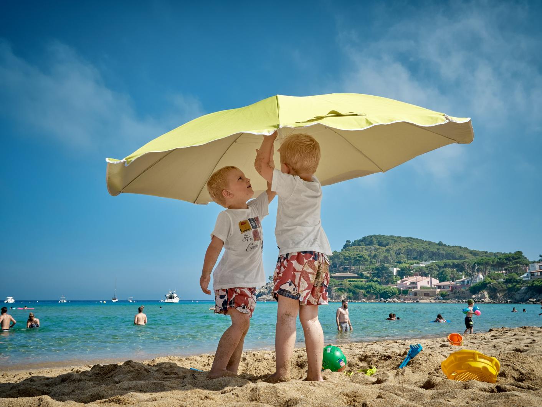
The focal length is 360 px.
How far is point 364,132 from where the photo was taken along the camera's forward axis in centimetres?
348

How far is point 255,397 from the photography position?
81.6 inches

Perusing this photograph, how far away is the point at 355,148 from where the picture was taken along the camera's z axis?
144 inches

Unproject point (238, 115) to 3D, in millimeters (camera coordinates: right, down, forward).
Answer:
(-245, -668, 2734)

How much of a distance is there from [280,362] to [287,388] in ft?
1.22

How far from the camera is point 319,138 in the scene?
3.56 m

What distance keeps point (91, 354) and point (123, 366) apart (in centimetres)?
670

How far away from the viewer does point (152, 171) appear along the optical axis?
3.33 m

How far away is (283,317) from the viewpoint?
8.37 ft

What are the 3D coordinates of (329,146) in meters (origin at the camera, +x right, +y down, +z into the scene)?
(0.60, -0.58, 3.66)

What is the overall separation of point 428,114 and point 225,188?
172cm

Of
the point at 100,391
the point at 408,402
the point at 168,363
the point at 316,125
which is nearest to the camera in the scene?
the point at 408,402

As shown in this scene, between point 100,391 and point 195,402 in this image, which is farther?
point 100,391

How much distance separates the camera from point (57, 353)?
9.31 metres

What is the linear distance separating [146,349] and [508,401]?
32.1ft

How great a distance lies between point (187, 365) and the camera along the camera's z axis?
438 cm

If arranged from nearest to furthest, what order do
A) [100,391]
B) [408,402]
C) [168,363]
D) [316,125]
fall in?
[408,402] < [100,391] < [316,125] < [168,363]

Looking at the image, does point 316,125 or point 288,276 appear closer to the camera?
point 288,276

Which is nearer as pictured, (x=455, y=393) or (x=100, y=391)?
(x=455, y=393)

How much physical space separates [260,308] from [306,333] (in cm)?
5782

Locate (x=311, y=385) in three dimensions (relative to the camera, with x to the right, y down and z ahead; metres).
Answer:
(0.26, 1.18, 2.32)

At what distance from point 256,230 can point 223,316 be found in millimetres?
31764

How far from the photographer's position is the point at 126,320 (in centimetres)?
2477
